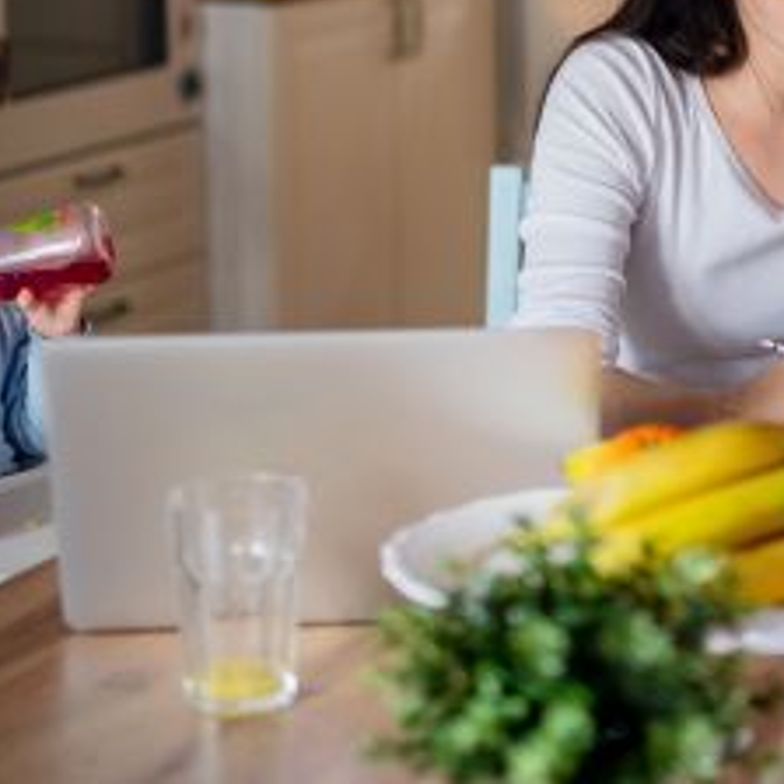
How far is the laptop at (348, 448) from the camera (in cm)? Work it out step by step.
Endpoints: (48, 448), (597, 434)
Physical size ≈ 38.3 cm
Apparent size = √((597 - 48)² + (448 - 434)²) = 549 px
Focal length ≈ 2820 px
Distance from the camera = focal length × physical size / apparent size = 2820 × 38.3 / 549 = 196.7 cm
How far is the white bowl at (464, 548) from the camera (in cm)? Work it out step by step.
Endpoints: (409, 603), (557, 487)
Physical size ≈ 12.4 cm
Apparent size = √((557 - 409)² + (603 - 487)²) = 188 px
Distance from the camera = focal length × physical size / apparent size = 2820 × 12.4 / 188 = 186.0 cm
